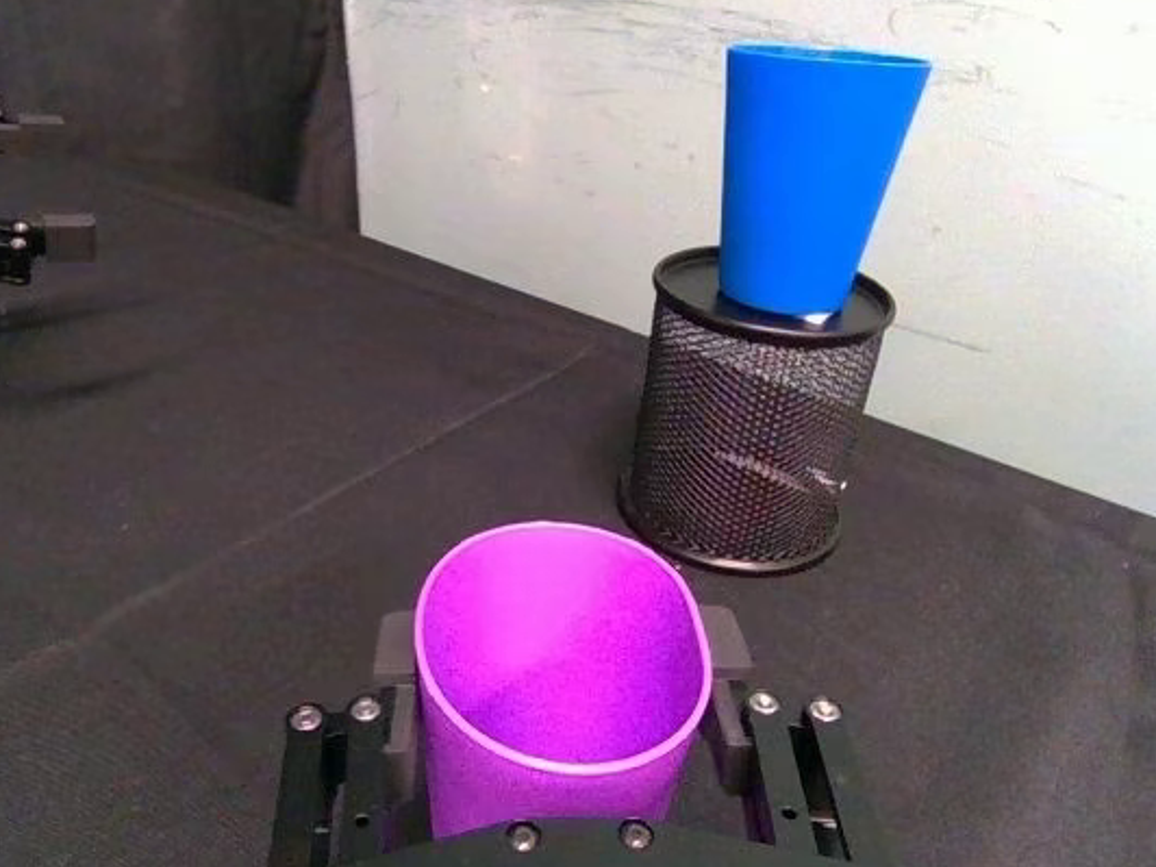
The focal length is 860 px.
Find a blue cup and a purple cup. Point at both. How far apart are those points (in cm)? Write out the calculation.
Blue cup: at (815, 116), depth ≈ 25.3 cm
Purple cup: at (561, 644), depth ≈ 17.5 cm
Offset in the image plane ≈ 15.5 cm
Depth offset = 25.3 − 17.5 = 7.8 cm
Total distance = √(offset in the image plane² + depth offset²) = √(15.5² + 7.8²) = 17.4 cm
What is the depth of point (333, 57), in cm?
99.3
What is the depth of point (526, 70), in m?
0.843
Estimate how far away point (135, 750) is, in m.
0.232
